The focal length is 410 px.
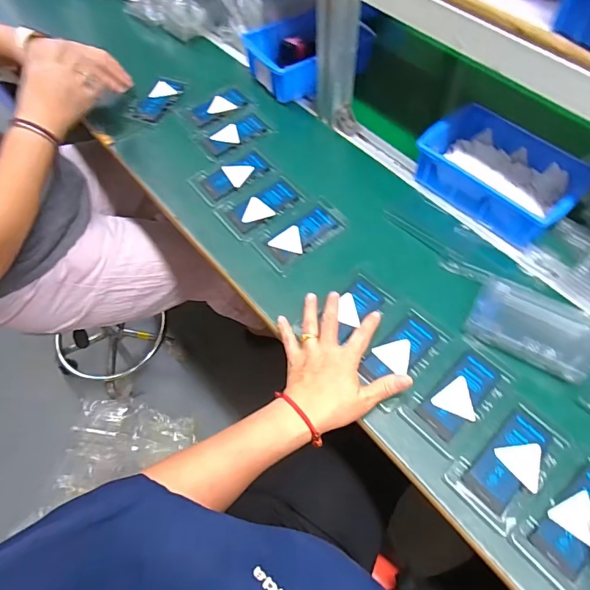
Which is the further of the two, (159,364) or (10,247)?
(159,364)

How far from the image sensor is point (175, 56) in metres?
0.791

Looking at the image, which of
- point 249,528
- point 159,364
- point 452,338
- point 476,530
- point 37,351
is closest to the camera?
point 249,528

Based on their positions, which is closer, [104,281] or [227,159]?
[227,159]

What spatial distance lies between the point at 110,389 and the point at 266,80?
2.920 feet

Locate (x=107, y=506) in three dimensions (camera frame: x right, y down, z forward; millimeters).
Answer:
(-87, 99, 191)

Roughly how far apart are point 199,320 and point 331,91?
0.789m

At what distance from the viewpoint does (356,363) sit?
44.5 cm

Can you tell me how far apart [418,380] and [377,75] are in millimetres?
649

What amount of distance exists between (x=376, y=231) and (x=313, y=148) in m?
0.194

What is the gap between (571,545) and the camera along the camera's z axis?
382 mm

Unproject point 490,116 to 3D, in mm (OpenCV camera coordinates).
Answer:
(286, -261, 600)

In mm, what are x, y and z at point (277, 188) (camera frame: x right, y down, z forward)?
(-26, -158, 609)

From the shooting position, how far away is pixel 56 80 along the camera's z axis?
574 mm

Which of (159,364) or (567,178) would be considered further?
(159,364)

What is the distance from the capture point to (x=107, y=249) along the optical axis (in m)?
0.750

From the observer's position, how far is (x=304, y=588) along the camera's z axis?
226mm

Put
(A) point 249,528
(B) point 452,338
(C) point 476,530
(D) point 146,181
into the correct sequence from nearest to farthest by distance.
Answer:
1. (A) point 249,528
2. (C) point 476,530
3. (B) point 452,338
4. (D) point 146,181

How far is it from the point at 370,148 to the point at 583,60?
11.99 inches

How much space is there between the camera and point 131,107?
0.710 m

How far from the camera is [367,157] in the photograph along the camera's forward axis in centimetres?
64.2

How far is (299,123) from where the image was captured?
681 mm

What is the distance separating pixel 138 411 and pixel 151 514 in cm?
97.8
